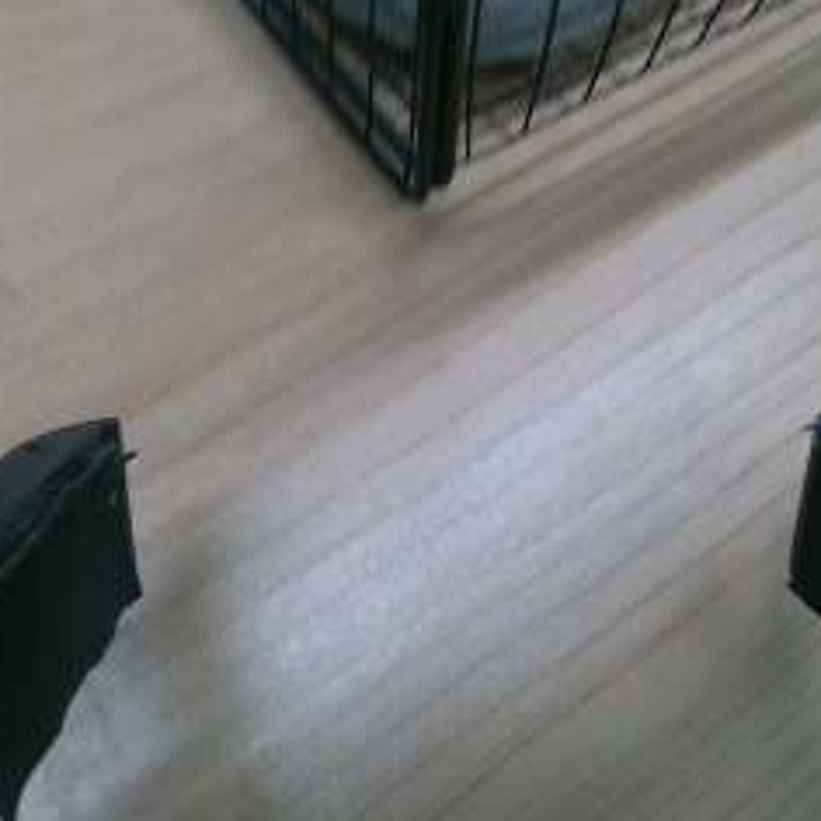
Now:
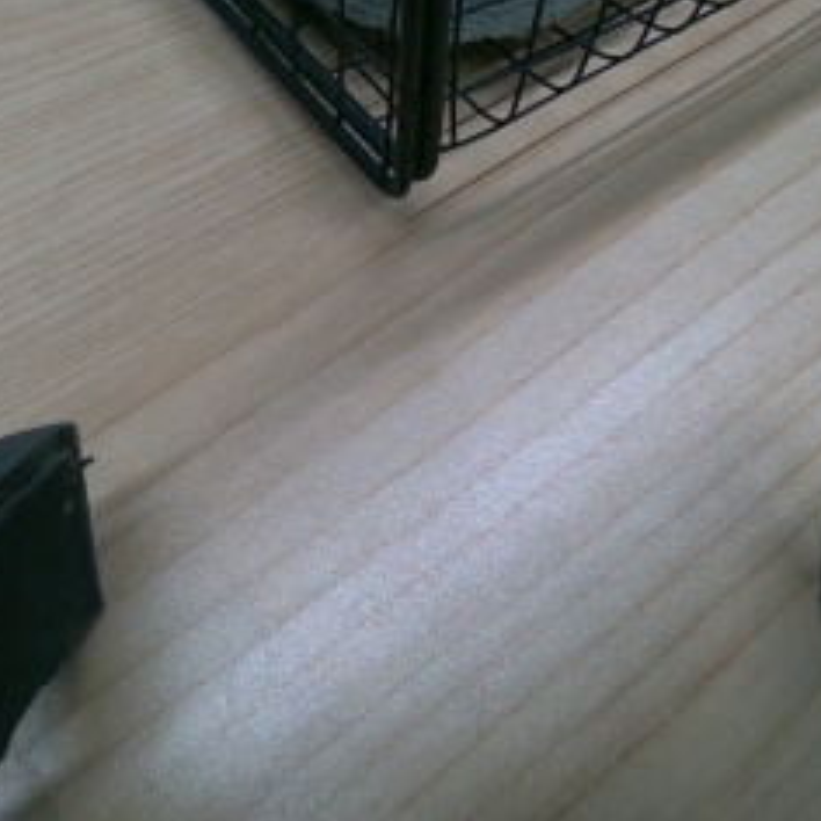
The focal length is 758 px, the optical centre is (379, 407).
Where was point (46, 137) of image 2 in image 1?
[107, 135]
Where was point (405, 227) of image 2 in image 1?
[423, 229]
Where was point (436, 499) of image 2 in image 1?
[437, 473]
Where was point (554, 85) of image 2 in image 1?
[565, 102]
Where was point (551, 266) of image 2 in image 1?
[553, 270]
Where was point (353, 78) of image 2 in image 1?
[381, 91]
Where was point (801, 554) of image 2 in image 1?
[756, 536]
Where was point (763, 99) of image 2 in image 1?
[763, 118]
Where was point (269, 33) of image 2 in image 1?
[308, 46]
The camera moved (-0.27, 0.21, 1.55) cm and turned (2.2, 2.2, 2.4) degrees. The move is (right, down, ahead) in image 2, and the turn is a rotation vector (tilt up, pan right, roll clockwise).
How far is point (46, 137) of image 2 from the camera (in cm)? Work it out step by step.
In image 1: (107, 135)
Lens distortion: small
Corrected for the turn = (107, 135) rotated by (-2.2, -2.2, -2.4) degrees = (67, 176)
Disparity in y = 176 - 137 = 39 px
Pixels from centre = 176 - 407 = -231 px
Depth = (focal length * move down - pixels from centre * move ahead) / disparity = (758 * 0.21 - (-231) * 1.55) / 39 = (159.18 - (-358.05)) / 39 = 517.23 / 39 = 13.3 cm
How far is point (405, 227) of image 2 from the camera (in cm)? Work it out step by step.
In image 1: (423, 229)
Lens distortion: small
Corrected for the turn = (423, 229) rotated by (-2.2, -2.2, -2.4) degrees = (387, 259)
Disparity in y = 259 - 227 = 32 px
Pixels from centre = 259 - 407 = -148 px
Depth = (focal length * move down - pixels from centre * move ahead) / disparity = (758 * 0.21 - (-148) * 1.55) / 32 = (159.18 - (-229.4)) / 32 = 388.58 / 32 = 12.1 cm
